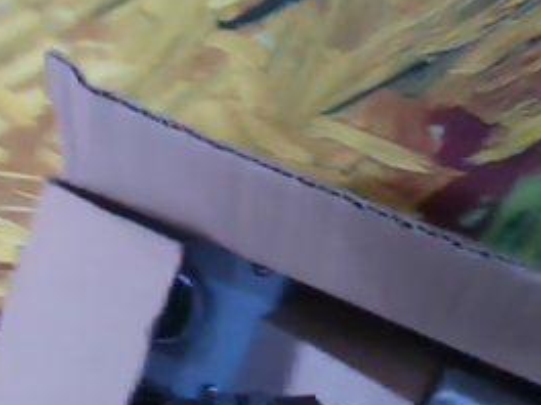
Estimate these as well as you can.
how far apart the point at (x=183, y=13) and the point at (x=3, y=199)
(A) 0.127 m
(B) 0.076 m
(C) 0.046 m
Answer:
A
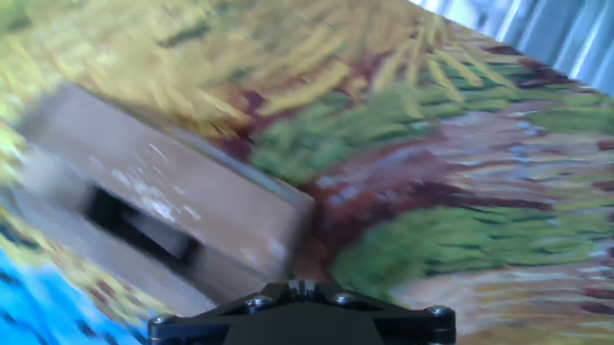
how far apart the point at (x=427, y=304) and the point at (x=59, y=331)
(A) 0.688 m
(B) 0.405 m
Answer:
B
